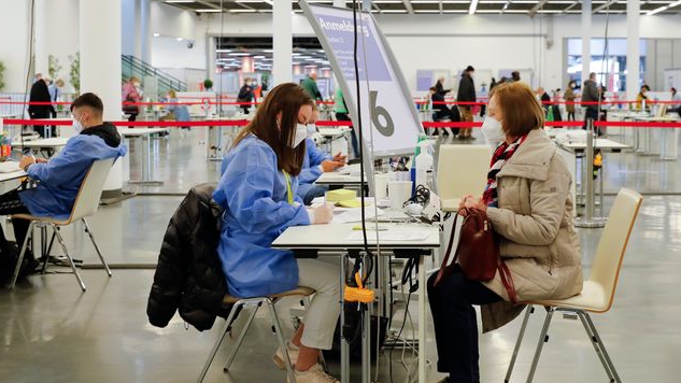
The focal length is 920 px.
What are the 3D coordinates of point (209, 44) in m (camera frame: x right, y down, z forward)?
(-4.33, -4.85, 30.42)

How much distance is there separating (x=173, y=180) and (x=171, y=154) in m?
4.41

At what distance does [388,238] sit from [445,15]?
91.3 ft

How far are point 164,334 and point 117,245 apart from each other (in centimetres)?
245

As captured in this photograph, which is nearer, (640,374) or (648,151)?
(640,374)

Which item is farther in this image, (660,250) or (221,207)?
(660,250)

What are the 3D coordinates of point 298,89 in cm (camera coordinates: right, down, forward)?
(-15, -37, 337)

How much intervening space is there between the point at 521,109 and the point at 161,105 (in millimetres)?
15852

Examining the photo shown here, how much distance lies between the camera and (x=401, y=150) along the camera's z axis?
4.50 m

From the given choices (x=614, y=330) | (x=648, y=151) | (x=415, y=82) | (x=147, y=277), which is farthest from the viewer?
(x=415, y=82)

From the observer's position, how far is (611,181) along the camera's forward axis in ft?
35.6

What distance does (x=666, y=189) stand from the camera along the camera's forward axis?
32.5 feet

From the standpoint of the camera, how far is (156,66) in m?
28.8

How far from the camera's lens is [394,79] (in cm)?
468

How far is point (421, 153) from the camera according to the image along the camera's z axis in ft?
11.7

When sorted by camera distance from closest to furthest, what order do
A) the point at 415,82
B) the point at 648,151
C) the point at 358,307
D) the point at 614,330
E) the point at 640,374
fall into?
the point at 358,307, the point at 640,374, the point at 614,330, the point at 648,151, the point at 415,82

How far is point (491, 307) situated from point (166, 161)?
36.5 ft

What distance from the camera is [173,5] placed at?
92.1ft

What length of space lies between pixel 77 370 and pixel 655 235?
15.7ft

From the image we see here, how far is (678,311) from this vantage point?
4.54m

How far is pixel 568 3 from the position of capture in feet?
89.4

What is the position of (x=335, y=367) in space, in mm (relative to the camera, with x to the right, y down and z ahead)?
(-21, 702, 3680)

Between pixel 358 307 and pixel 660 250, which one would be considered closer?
pixel 358 307
